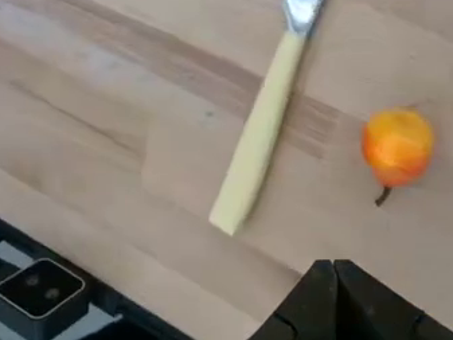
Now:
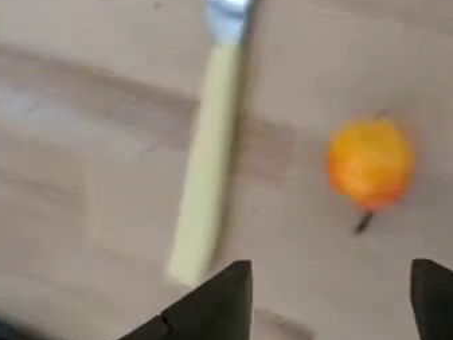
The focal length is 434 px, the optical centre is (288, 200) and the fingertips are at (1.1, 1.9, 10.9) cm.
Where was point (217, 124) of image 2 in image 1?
[275, 98]
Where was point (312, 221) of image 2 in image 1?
[340, 190]
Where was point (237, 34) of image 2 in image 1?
[305, 28]
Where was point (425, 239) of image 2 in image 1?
[432, 216]
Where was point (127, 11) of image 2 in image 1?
out of view
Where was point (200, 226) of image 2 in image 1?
[245, 183]
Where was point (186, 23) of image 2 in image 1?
[265, 14]
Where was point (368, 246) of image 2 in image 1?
[384, 217]
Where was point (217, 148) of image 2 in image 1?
[270, 120]
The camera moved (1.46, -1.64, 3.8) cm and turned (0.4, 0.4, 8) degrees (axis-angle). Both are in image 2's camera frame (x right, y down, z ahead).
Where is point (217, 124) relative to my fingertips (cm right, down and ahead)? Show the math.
In image 1: (275, 98)
Lens distortion: small
With the camera's turn undone = (275, 98) rotated by (-0.4, -0.4, -8) degrees = (258, 104)
Shift in x = 258 - 217 = 41 px
Pixels from centre = 258 - 288 = -30 px
Depth = (focal length × move right - pixels from centre × move ahead) / shift = (434 × 1.46 - (-30) × 3.8) / 41 = (633.64 - (-114)) / 41 = 747.64 / 41 = 18.2 cm
Right of the camera = (x - centre x) × depth / focal length = (217 - 288) × 18.2 / 434 = -3.0 cm
Down from the camera = (y - centre y) × depth / focal length = (124 - 200) × 18.2 / 434 = -3.2 cm
Offset = (right, down, depth) - fingertips = (-3.0, -3.2, 18.2) - (1.1, 1.9, 10.9) = (-4.1, -5.1, 7.3) cm
Between the fingers? no
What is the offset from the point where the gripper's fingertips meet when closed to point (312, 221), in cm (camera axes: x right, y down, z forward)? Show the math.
In image 1: (340, 190)
Lens distortion: small
With the camera's turn undone = (340, 190) rotated by (-0.4, -0.4, -8) degrees = (335, 186)
Shift in y = 186 - 221 = -35 px
Pixels from centre = 186 - 200 = -14 px
Depth = (focal length × move down - pixels from centre × move ahead) / shift = (434 × (-1.64) - (-14) × 3.8) / (-35) = (-711.76 - (-53.2)) / (-35) = -658.56 / (-35) = 18.8 cm
Right of the camera = (x - centre x) × depth / focal length = (312 - 288) × 18.8 / 434 = 1.0 cm
Down from the camera = (y - centre y) × depth / focal length = (221 - 200) × 18.8 / 434 = 0.9 cm
Offset = (right, down, depth) - fingertips = (1.0, 0.9, 18.8) - (1.1, 1.9, 10.9) = (-0.1, -1.0, 7.9) cm
Between the fingers? no
